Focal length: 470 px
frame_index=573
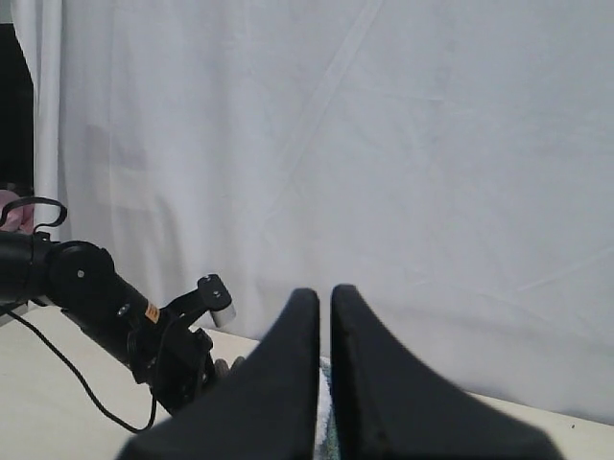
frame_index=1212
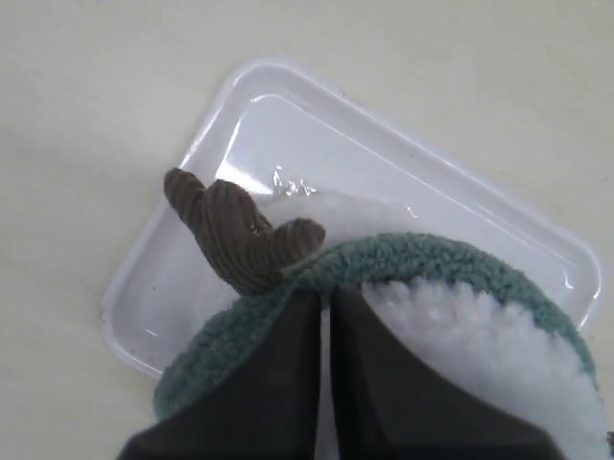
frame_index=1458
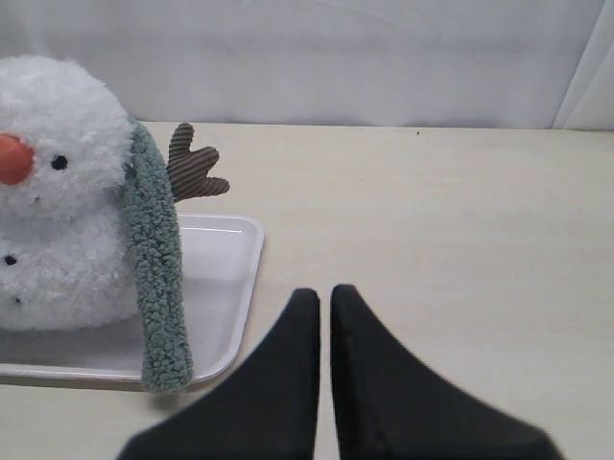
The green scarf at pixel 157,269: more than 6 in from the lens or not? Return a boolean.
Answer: True
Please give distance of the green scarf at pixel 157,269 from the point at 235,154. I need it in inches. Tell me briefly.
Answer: Somewhere around 13.3 in.
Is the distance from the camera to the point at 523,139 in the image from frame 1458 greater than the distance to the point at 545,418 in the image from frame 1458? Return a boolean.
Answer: True
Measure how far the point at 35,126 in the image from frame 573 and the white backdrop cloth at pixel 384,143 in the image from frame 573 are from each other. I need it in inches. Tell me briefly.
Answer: About 23.7 in apart.
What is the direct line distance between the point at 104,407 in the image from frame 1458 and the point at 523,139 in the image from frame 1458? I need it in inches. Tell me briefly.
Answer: ~23.7 in
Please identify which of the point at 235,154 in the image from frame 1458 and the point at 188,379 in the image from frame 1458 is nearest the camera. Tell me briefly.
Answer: I'd say the point at 188,379 in the image from frame 1458.
